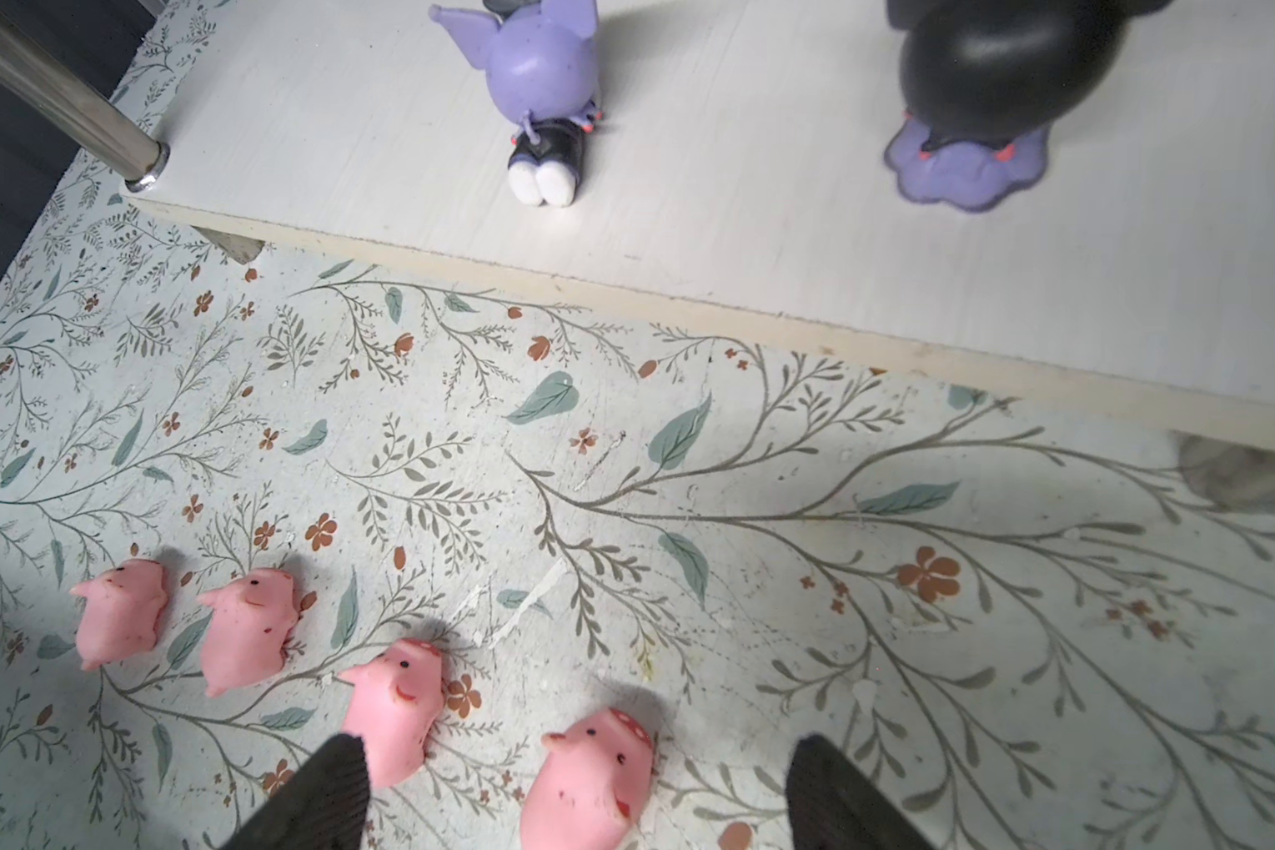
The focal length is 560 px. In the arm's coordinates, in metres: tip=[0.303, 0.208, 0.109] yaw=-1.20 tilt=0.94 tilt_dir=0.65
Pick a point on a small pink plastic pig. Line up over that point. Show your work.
Small pink plastic pig: at (593, 785)
Spot straight below the gripper: (681, 741)
Offset right in the image ≈ -0.022 m
Offset up in the image ≈ -0.010 m
Image right, in the arm's axes = (cos(yaw), sin(yaw)) = (cos(-1.20), sin(-1.20)) = (0.362, -0.932)
Image up, in the arm's axes = (-sin(yaw), cos(yaw)) = (0.932, 0.362)
Move = offset right × image right + offset up × image up = -0.022 × (0.362, -0.932) + (-0.010) × (0.932, 0.362) = (-0.017, 0.017) m
Target = tip + move = (0.303, 0.208) + (-0.017, 0.017) = (0.286, 0.225) m
Distance to move = √((-0.017)² + 0.017²) = 0.024 m
Lined up to begin with (within 0.02 m)? 0.024 ≥ 0.02, so no
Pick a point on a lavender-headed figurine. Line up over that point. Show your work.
Lavender-headed figurine: at (526, 42)
Spot straight below the gripper: (681, 741)
Offset right in the image ≈ -0.011 m
Offset up in the image ≈ 0.173 m
Image right, in the arm's axes = (cos(yaw), sin(yaw)) = (cos(-1.20), sin(-1.20)) = (0.362, -0.932)
Image up, in the arm's axes = (-sin(yaw), cos(yaw)) = (0.932, 0.362)
Move = offset right × image right + offset up × image up = -0.011 × (0.362, -0.932) + 0.173 × (0.932, 0.362) = (0.157, 0.073) m
Target = tip + move = (0.303, 0.208) + (0.157, 0.073) = (0.460, 0.281) m
Distance to move = √(0.157² + 0.073²) = 0.173 m
Lined up to begin with (within 0.02 m)? 0.173 ≥ 0.02, so no
